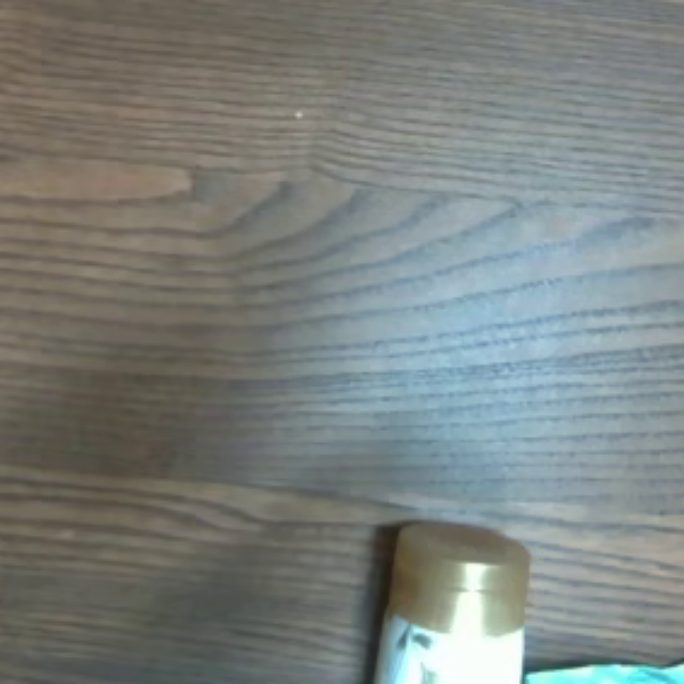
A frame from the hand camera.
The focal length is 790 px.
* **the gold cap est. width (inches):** 1.7
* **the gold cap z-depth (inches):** 10.2
